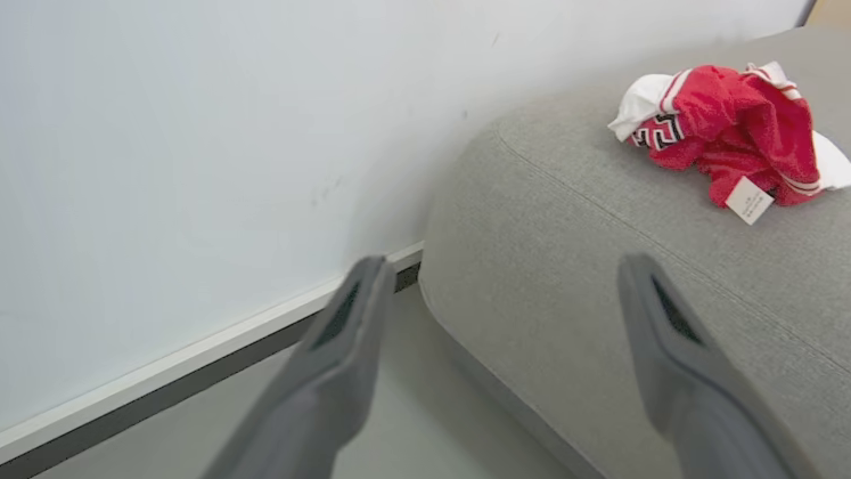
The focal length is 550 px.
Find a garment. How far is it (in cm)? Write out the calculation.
Location: (714, 119)
Edge pixels: (731, 70), (735, 186)
Size in the image = √((735 - 731)² + (186 - 70)²) = 116 px
Physical size ≈ 9.3 cm
Depth = focal length · physical size / size in the image = 550 · 9.3 / 116 = 44.1 cm
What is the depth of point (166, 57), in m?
0.403
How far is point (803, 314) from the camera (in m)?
0.387
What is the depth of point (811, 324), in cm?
38.2
